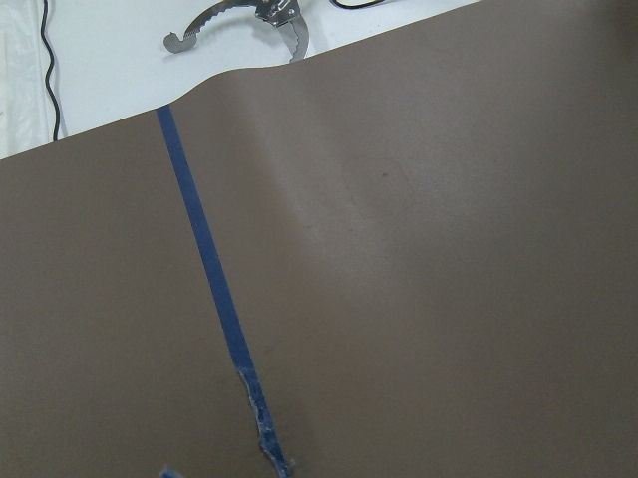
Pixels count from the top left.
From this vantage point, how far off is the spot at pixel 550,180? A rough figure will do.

29 centimetres

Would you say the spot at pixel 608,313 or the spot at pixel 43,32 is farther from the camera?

The spot at pixel 43,32

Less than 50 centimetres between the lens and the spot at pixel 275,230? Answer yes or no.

Yes

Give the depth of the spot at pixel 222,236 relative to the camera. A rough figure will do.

29 centimetres

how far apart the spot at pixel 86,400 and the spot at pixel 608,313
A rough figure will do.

29 centimetres

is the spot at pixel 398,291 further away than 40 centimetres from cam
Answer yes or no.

No

